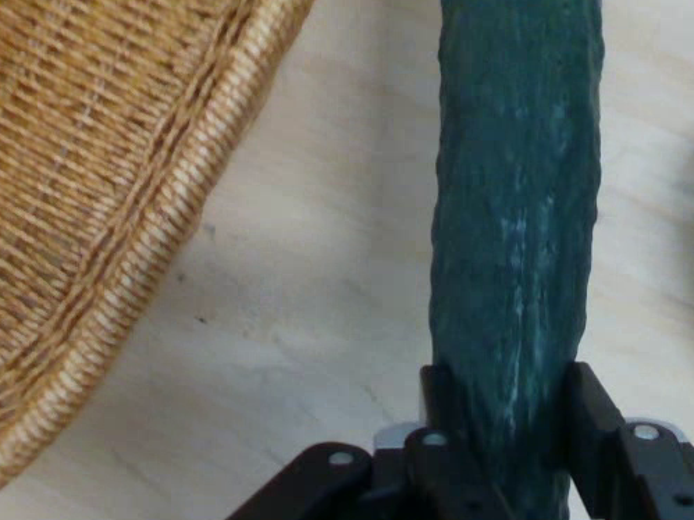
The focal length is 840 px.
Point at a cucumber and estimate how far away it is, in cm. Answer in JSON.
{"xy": [518, 250], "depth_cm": 18.0}
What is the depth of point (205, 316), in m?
0.285
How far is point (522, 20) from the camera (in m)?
0.182
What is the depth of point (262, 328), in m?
0.283
